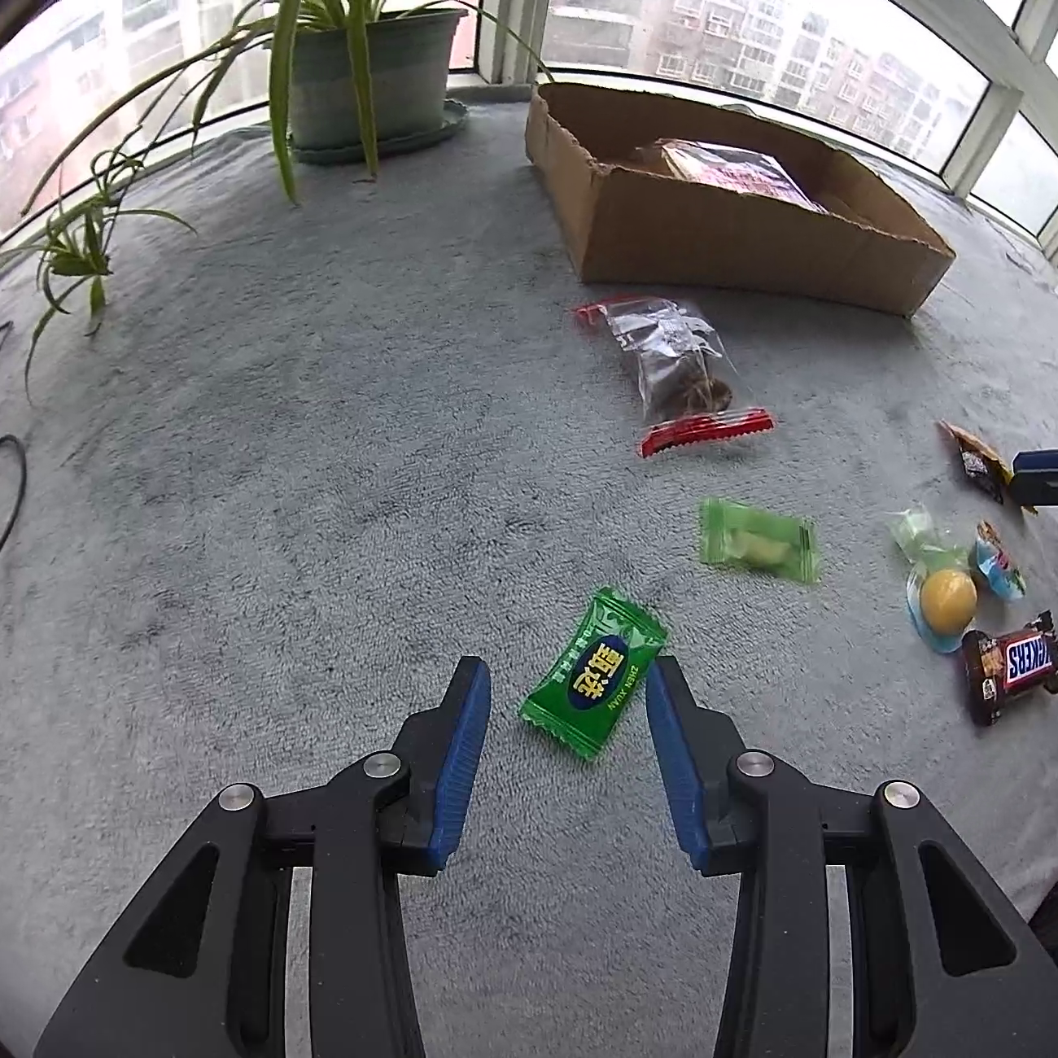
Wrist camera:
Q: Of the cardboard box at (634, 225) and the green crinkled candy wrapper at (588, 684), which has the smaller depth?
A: green crinkled candy wrapper
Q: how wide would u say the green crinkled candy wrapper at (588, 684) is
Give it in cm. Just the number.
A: 2.3
